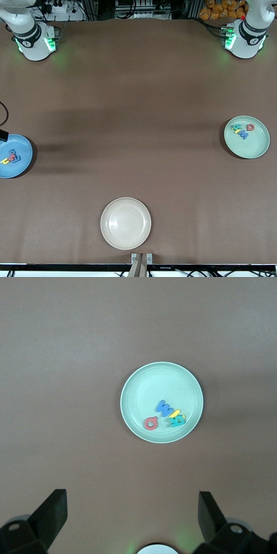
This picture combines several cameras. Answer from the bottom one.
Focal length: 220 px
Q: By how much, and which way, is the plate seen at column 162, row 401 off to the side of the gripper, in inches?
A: It's 1.9 inches right.
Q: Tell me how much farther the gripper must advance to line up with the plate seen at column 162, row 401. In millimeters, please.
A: 397 millimeters ahead.
